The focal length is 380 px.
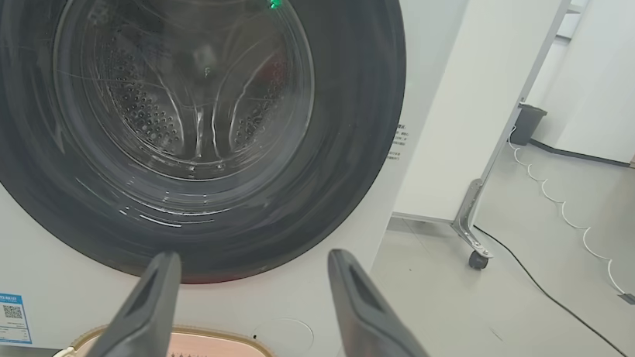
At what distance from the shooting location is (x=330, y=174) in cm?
44.5

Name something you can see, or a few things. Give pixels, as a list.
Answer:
- drum (153, 118)

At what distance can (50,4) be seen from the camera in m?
0.343

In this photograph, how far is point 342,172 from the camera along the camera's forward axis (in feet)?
1.454

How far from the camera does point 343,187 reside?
0.443 metres
